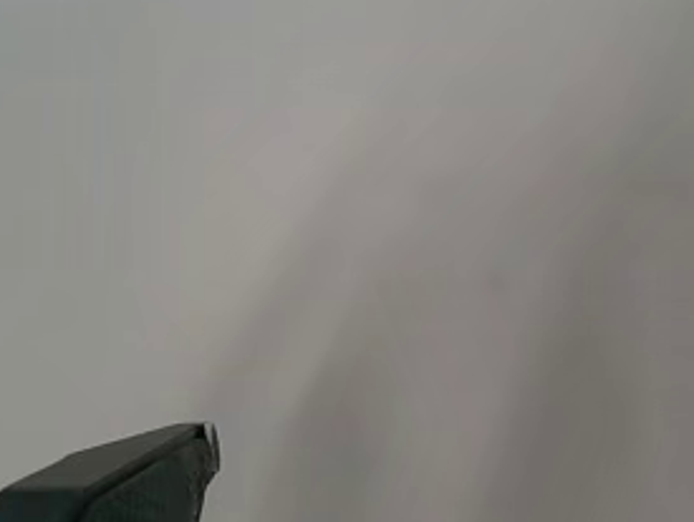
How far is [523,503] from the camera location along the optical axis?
0.143 meters

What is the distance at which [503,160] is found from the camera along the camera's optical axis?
188 mm

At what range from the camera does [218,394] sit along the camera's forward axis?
167mm

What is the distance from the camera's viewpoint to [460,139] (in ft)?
0.634

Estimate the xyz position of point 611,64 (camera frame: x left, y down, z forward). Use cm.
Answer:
(-5.3, -4.0, 20.1)

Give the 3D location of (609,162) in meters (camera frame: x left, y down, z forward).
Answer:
(-0.049, -0.018, 0.183)

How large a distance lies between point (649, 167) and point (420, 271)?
1.85 inches

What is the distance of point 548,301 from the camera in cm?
16.6

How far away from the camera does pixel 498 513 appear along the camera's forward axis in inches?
5.61

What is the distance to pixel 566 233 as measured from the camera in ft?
0.571

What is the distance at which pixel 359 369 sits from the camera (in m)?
0.165

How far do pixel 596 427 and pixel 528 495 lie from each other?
0.62 inches

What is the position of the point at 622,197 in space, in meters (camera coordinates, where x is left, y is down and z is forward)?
(-0.049, -0.012, 0.177)

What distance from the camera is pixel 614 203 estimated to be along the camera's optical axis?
6.94 inches

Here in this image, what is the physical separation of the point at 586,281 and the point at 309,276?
0.159 ft
